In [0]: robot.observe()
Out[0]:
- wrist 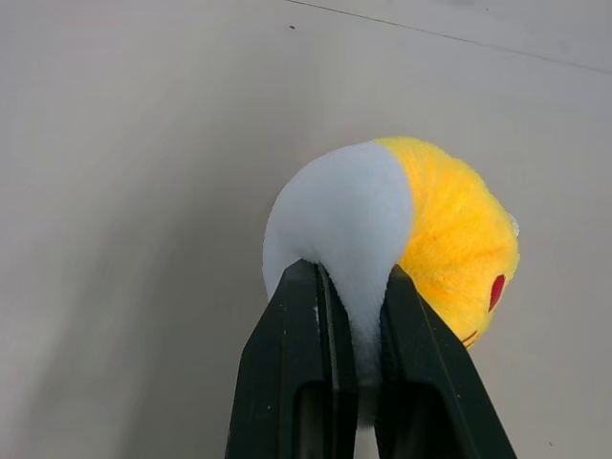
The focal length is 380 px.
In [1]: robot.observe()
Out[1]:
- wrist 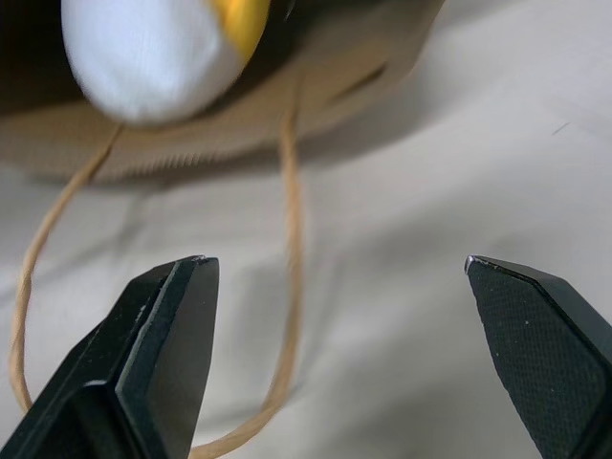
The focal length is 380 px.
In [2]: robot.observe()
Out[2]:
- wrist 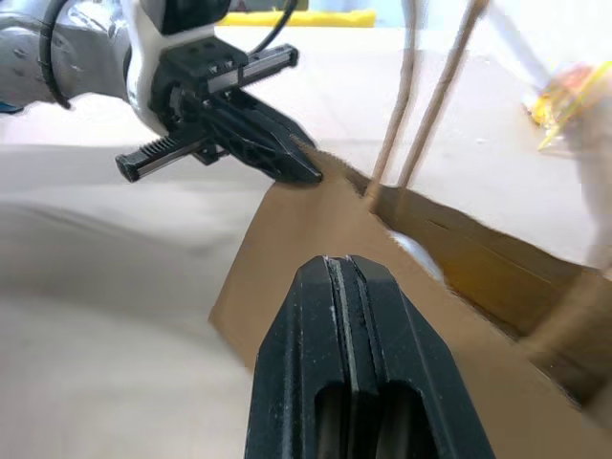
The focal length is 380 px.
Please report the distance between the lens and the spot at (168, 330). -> 24.0 centimetres
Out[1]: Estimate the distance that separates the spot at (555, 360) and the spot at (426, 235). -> 6.7 centimetres
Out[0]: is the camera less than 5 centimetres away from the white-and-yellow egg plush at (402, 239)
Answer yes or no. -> No
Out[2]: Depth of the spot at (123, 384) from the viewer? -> 21.6 centimetres
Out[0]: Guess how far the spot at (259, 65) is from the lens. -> 17.5 centimetres
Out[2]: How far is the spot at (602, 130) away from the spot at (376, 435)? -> 61.8 centimetres
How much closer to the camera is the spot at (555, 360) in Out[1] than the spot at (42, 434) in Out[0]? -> 3.4 centimetres
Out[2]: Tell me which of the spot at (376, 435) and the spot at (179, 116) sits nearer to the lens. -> The spot at (376, 435)
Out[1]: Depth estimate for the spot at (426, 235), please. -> 13.2 centimetres
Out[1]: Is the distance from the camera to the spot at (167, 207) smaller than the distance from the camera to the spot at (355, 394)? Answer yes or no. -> No
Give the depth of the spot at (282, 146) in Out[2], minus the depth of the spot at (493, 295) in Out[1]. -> 9.6 centimetres
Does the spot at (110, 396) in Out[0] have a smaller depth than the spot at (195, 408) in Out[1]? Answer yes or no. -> No
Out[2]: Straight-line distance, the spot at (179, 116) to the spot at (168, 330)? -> 13.2 centimetres
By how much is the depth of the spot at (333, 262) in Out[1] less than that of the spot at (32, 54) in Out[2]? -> 8.2 centimetres
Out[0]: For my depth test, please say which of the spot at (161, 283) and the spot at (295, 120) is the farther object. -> The spot at (295, 120)
